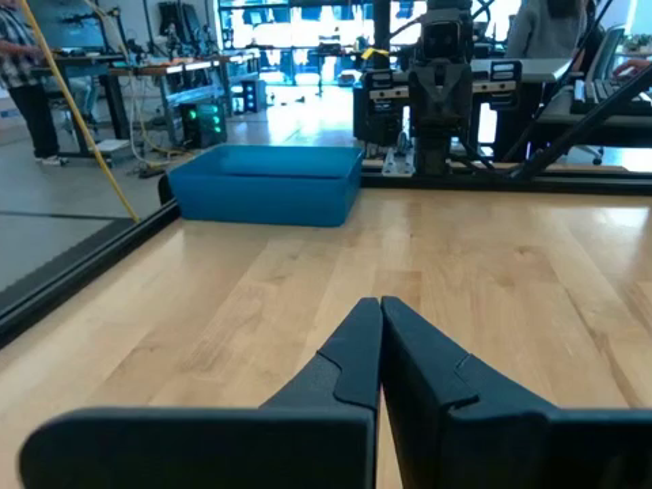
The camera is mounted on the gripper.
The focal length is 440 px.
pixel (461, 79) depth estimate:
19 in.
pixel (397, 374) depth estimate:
3 in.
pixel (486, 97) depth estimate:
21 in.
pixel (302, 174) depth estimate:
29 in.
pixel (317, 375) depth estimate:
3 in.
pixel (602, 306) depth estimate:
16 in.
